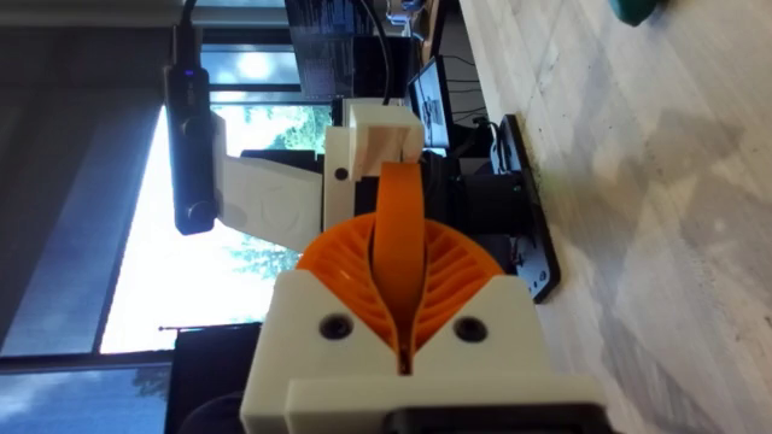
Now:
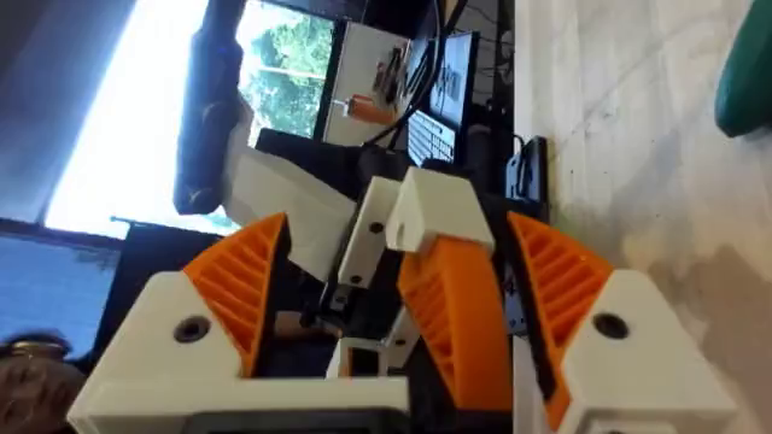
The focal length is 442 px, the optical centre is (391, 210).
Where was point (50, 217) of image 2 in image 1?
[104, 342]
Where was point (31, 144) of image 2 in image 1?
[80, 278]
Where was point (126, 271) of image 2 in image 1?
[178, 378]
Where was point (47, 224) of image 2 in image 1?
[102, 350]
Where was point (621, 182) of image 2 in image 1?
[576, 114]
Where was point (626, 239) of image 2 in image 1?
[593, 160]
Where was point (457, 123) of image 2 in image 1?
[446, 144]
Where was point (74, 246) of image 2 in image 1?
[129, 367]
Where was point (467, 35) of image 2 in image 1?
[433, 62]
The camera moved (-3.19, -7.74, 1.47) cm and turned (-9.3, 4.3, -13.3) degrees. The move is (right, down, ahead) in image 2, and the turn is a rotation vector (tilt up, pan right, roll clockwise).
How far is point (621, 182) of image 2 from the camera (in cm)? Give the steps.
Same point in image 1: (576, 114)
Lens distortion: small
With the camera's turn undone = (576, 114) rotated by (9.3, -4.3, 13.3) degrees = (570, 83)
Parallax in y = 83 - 182 = -99 px
Pixels from centre = 83 - 210 = -127 px
Depth = (focal length * move down - pixels from centre * move ahead) / parallax = (442 * (-7.74) - (-127) * 1.47) / (-99) = (-3421.08 - (-186.69)) / (-99) = -3234.39 / (-99) = 32.7 cm
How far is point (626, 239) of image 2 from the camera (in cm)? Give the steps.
Same point in image 1: (593, 160)
Lens distortion: small
With the camera's turn undone = (593, 160) rotated by (9.3, -4.3, 13.3) degrees = (573, 133)
Parallax in y = 133 - 239 = -106 px
Pixels from centre = 133 - 210 = -77 px
Depth = (focal length * move down - pixels from centre * move ahead) / parallax = (442 * (-7.74) - (-77) * 1.47) / (-106) = (-3421.08 - (-113.19)) / (-106) = -3307.89 / (-106) = 31.2 cm
